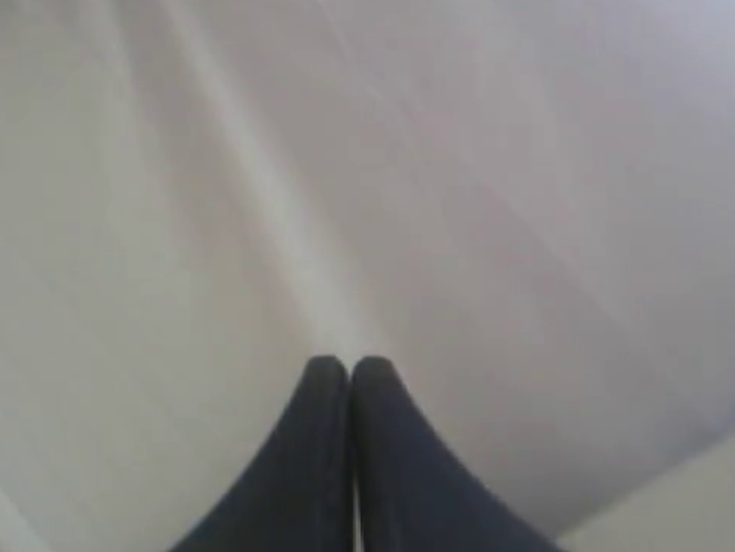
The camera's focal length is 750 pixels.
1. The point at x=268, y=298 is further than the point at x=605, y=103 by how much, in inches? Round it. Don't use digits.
Six inches
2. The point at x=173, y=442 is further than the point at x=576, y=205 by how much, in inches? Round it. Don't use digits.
Eight inches
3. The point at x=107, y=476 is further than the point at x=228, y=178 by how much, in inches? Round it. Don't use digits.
Seven inches
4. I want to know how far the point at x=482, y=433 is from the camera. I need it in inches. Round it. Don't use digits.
Thirty-four inches
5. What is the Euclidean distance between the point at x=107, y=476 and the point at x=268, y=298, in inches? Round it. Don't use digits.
Fourteen inches
